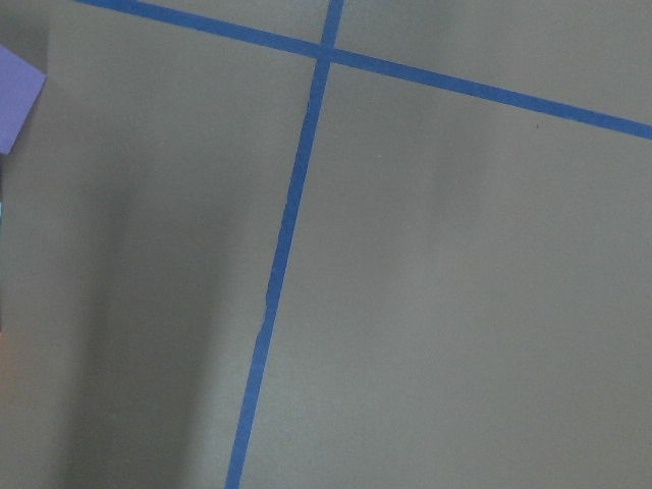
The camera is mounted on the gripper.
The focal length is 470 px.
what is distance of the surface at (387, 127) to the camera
The depth is 34.3 centimetres.
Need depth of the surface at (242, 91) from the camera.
Estimated at 33.5 centimetres.
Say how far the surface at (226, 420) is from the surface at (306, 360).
About 7.1 centimetres apart.
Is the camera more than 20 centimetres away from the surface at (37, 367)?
yep
